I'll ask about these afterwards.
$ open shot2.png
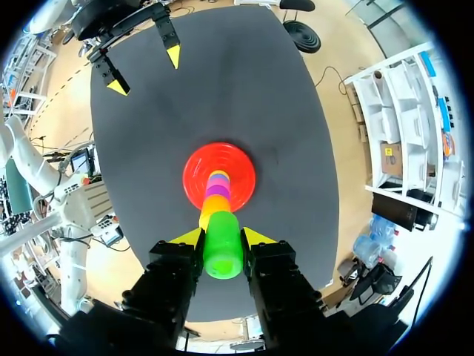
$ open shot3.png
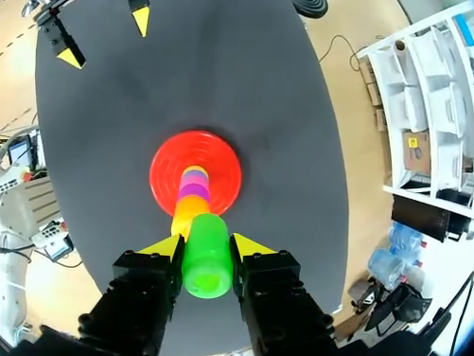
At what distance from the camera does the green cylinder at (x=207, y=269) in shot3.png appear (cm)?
8.6cm

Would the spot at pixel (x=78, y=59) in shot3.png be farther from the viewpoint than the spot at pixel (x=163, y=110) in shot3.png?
no

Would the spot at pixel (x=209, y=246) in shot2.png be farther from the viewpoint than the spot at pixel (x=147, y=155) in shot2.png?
no

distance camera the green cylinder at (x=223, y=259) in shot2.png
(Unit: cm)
8.5cm

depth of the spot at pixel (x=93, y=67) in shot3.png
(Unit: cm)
29.4cm

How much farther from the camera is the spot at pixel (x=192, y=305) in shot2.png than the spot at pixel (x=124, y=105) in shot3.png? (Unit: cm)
10.6cm

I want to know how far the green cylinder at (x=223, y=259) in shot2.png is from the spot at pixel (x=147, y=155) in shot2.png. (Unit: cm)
35.8cm

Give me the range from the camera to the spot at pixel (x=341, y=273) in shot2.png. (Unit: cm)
119.4cm

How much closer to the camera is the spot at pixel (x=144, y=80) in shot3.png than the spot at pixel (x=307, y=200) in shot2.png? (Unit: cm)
6.9cm

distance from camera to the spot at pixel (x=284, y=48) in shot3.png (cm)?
36.1cm

